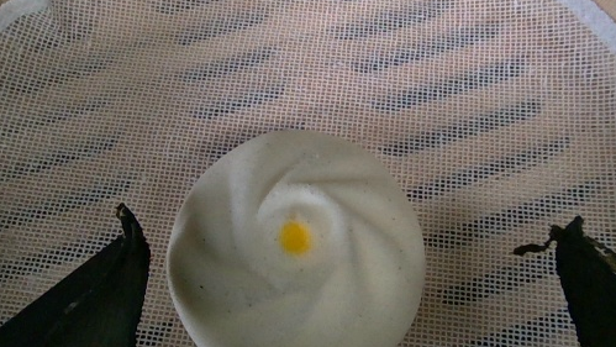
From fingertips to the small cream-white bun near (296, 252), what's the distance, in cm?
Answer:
Roughly 1.7 cm
